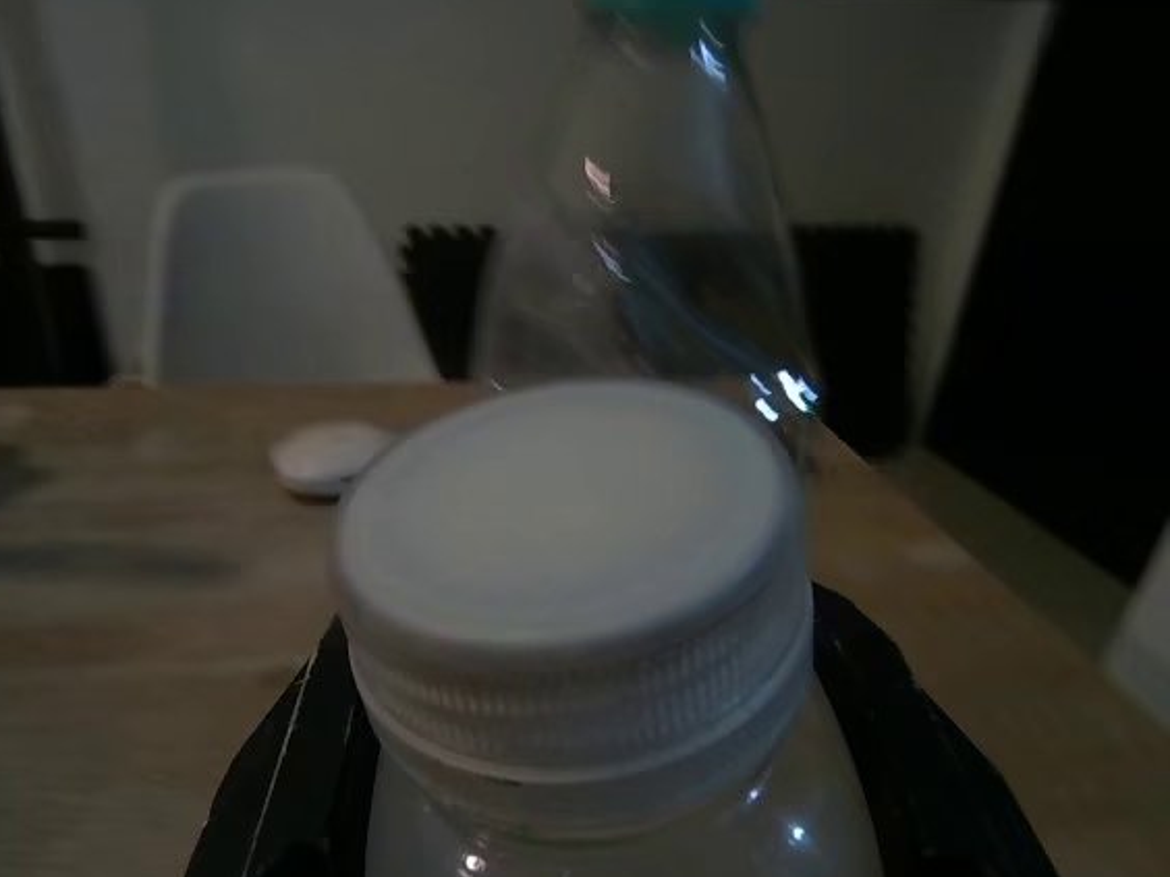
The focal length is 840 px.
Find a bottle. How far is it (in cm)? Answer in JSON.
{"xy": [619, 788], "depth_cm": 6.0}
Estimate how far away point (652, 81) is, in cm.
13.7
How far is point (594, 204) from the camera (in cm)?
13.9
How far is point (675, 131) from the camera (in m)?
0.14
